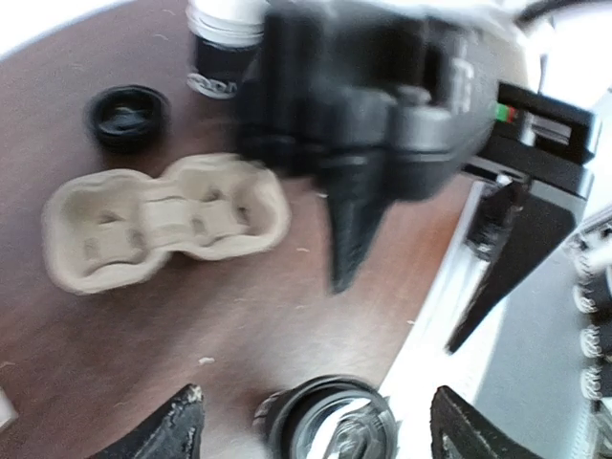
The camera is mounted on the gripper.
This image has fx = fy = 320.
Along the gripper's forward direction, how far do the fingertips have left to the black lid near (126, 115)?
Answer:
around 26.5 centimeters
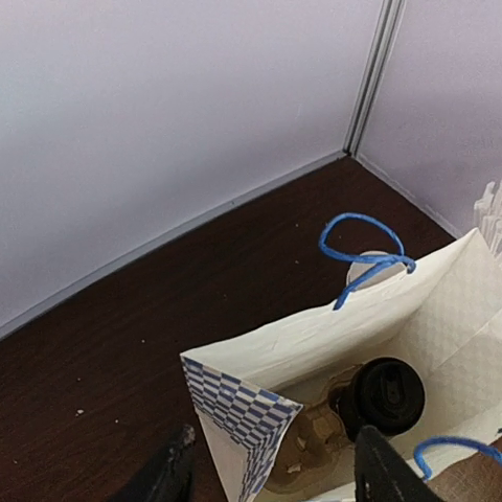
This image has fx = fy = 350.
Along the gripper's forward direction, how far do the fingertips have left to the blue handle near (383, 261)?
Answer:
around 12.9 centimeters
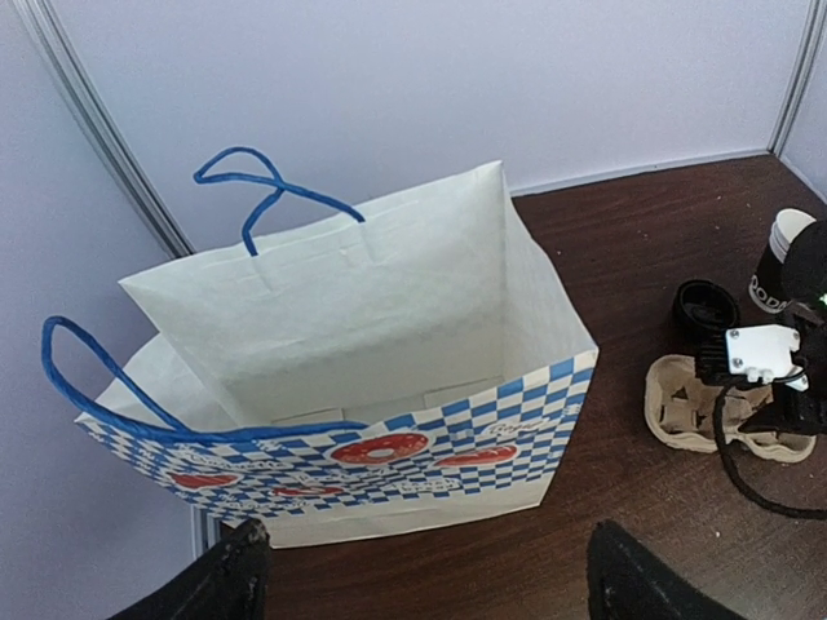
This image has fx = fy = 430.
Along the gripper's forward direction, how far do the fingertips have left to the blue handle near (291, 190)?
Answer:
around 17.1 centimeters
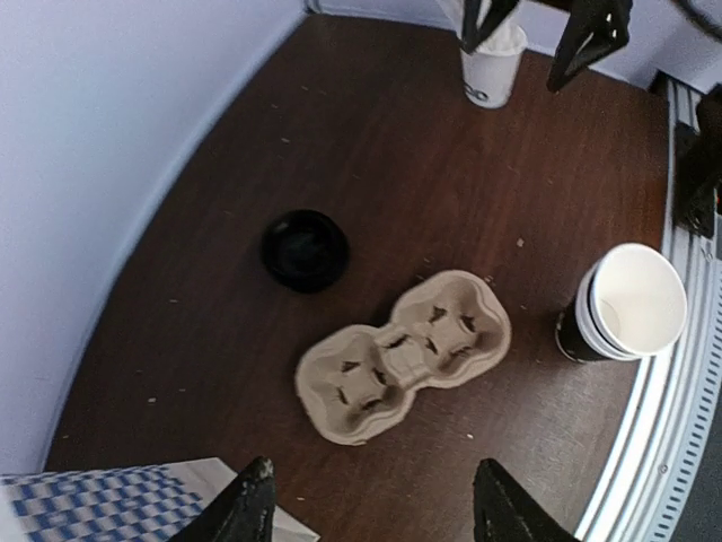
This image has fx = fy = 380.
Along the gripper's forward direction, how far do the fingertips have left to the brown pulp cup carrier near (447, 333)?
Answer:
around 27.7 centimeters
